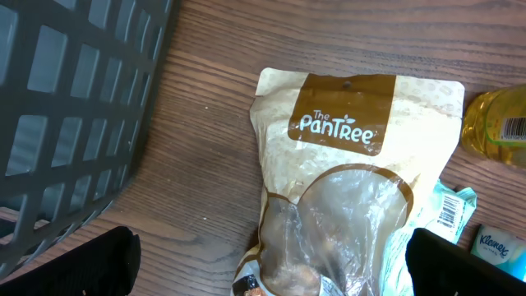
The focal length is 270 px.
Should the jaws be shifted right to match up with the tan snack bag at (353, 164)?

yes

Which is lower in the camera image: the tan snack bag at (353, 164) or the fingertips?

the fingertips

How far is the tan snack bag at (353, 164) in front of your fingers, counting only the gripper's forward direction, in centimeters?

10.1 centimeters

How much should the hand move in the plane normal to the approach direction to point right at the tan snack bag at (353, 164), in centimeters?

6.7 centimeters to the right, then 2.5 centimeters down

